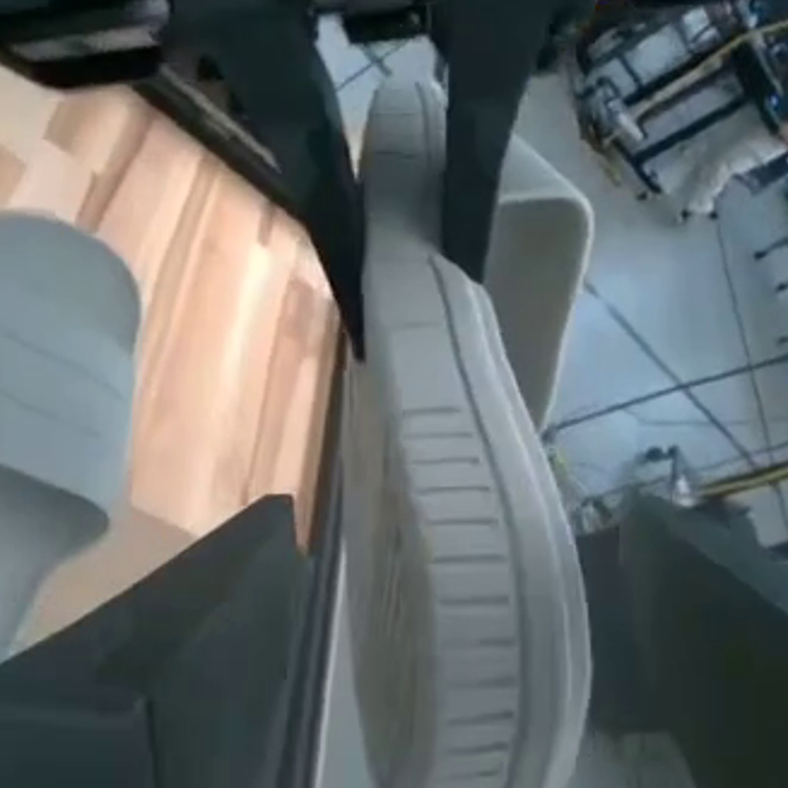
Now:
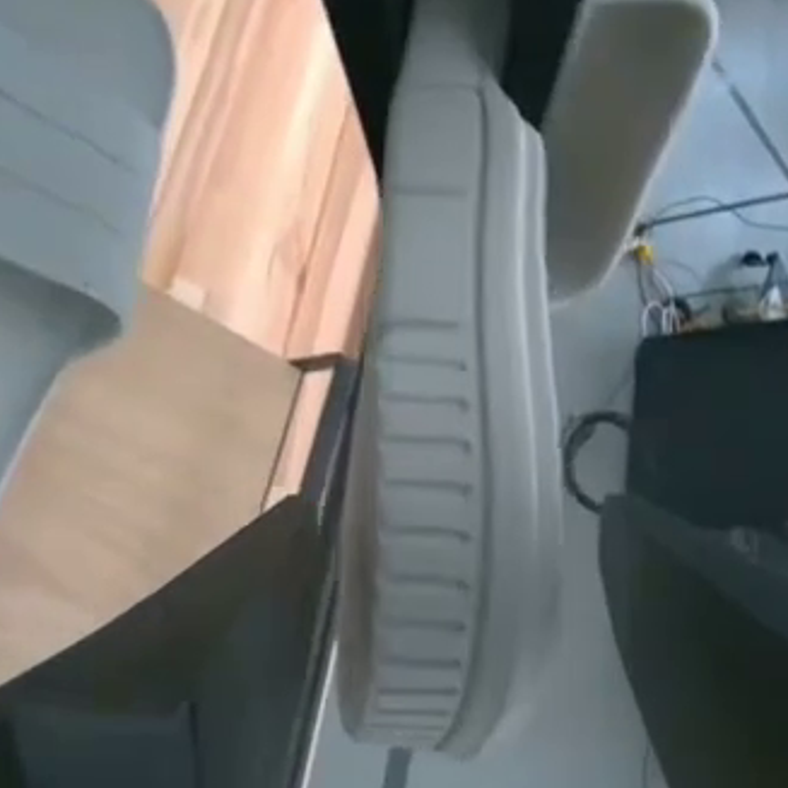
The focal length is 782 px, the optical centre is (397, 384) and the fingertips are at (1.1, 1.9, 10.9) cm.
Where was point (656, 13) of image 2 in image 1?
[547, 207]
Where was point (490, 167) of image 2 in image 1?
[452, 306]
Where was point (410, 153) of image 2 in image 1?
[388, 304]
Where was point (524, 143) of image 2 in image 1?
[472, 289]
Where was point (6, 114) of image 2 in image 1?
[16, 353]
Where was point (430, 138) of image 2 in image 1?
[400, 293]
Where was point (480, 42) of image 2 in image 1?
[423, 230]
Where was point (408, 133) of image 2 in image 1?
[383, 291]
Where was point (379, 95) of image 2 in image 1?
[350, 275]
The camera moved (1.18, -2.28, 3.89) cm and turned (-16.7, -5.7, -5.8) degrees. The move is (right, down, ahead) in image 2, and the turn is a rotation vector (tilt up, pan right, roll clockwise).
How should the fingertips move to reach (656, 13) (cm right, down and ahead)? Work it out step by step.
Match in image 1: (547, 207)
Lens distortion: too large to triangulate
Depth ≈ 12.2 cm
Right of the camera = (x - centre x) * depth / focal length = (656 - 397) * 12.2 / 782 = 4.0 cm
Down from the camera = (y - centre y) * depth / focal length = (13 - 384) * 12.2 / 782 = -5.8 cm
From the fingertips = (right, down, depth) - fingertips = (4.0, -5.8, 12.2) - (1.1, 1.9, 10.9) = (2.9, -7.7, 1.3) cm
Between the fingers? no
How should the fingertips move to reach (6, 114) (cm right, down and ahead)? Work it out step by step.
Match in image 1: (16, 353)
Lens distortion: small
Corrected for the turn = (16, 353) rotated by (16.7, 5.7, 5.8) degrees = (105, 86)
Parallax in x = 105 - 6 = 99 px
Pixels from centre = 105 - 397 = -292 px
Depth = (focal length * move right - pixels from centre * move ahead) / parallax = (782 * 1.18 - (-292) * 3.89) / 99 = (922.76 - (-1135.88)) / 99 = 2058.64 / 99 = 20.8 cm
Right of the camera ≈ -10.5 cm
Down from the camera ≈ -7.3 cm
From the fingertips = (right, down, depth) - fingertips = (-10.5, -7.3, 20.8) - (1.1, 1.9, 10.9) = (-11.6, -9.2, 9.9) cm
Between the fingers? no
